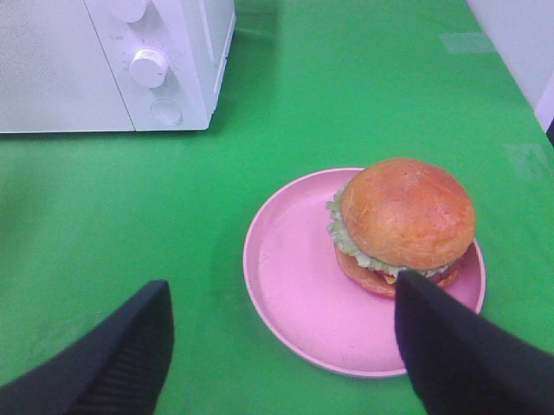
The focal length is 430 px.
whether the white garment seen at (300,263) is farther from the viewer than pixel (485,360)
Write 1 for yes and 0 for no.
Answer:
Not in the image.
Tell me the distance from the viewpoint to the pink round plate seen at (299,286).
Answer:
15.7 inches.
